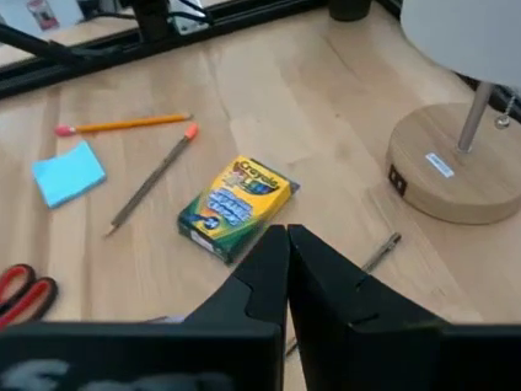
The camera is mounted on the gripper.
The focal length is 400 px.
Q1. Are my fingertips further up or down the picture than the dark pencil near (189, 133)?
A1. The fingertips are further down in the picture.

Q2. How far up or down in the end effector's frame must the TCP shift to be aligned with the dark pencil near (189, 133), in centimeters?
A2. Move the gripper 8 centimeters down.

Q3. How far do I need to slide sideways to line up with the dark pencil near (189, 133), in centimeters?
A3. It comes to 8 centimeters left.

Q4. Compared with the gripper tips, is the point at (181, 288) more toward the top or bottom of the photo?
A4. The point at (181, 288) is nearer the bottom of the photo than the gripper tips.

